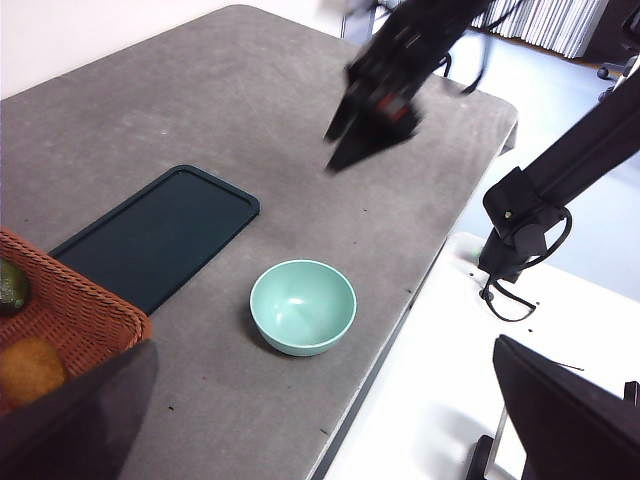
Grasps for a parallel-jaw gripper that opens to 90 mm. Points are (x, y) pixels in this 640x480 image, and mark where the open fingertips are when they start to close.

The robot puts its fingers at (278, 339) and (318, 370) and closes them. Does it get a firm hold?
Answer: No

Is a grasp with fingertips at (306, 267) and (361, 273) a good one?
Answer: No

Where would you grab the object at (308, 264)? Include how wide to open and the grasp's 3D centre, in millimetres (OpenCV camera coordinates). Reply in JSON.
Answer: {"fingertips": [[255, 349], [285, 317]], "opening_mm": 54, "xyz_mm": [-65, 106, 521]}

